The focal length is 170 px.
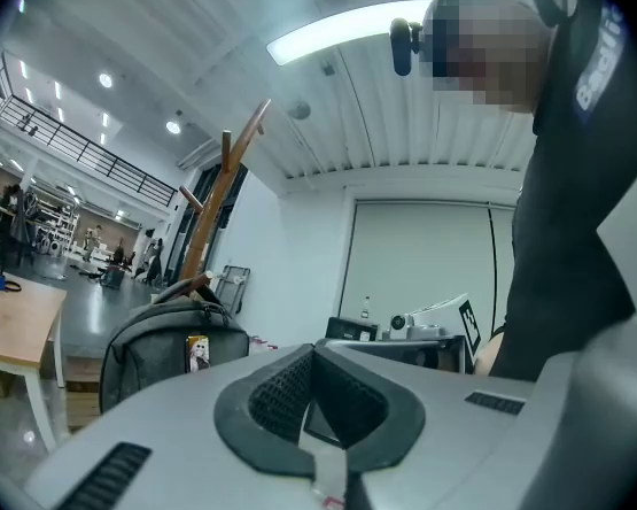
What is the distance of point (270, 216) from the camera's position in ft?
8.98

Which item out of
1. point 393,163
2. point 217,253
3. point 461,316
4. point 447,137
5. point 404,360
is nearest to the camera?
point 404,360

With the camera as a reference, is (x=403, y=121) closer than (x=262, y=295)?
Yes

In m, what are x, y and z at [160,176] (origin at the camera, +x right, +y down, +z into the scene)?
(-4.618, -2.379, 3.759)

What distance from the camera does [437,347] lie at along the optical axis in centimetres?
12.9

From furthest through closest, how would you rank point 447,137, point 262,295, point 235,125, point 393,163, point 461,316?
point 262,295 > point 393,163 > point 235,125 > point 447,137 > point 461,316

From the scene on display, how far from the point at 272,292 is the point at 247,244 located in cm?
100.6

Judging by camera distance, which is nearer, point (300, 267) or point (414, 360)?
point (414, 360)

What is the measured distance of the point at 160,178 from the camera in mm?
3775

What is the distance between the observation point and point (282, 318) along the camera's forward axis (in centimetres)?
215.6

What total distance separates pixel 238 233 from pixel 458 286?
11.021ft

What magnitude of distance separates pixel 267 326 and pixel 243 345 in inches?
83.03

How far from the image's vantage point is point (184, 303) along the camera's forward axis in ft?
0.81

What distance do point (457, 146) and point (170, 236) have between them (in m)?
5.96

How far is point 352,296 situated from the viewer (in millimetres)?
2037

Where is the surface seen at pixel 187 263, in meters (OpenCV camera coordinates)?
(-0.271, 0.016, 0.307)

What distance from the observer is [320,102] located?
54.89 inches

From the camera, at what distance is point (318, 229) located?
2.33 metres

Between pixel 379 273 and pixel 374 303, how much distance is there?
0.36m

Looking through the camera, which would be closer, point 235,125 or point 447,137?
point 447,137

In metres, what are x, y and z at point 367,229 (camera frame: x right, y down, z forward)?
(0.642, -0.339, 2.205)

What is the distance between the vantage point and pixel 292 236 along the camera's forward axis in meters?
2.46

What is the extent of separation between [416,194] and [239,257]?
2.81 metres
